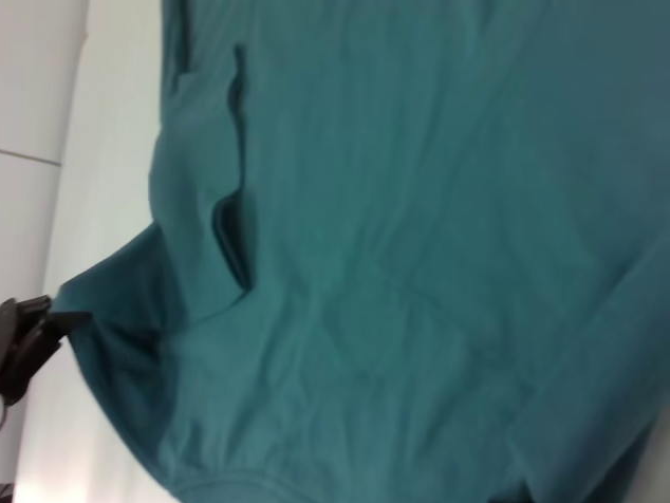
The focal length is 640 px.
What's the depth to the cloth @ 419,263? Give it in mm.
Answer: Close to 268 millimetres.
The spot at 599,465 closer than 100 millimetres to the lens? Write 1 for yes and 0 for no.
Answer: 0
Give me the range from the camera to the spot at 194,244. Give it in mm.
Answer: Its depth is about 434 millimetres.
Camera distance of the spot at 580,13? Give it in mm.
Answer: Roughly 222 millimetres from the viewpoint.
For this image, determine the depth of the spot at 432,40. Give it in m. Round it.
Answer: 0.28 metres.
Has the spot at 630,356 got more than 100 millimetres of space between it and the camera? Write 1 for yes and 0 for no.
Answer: 1
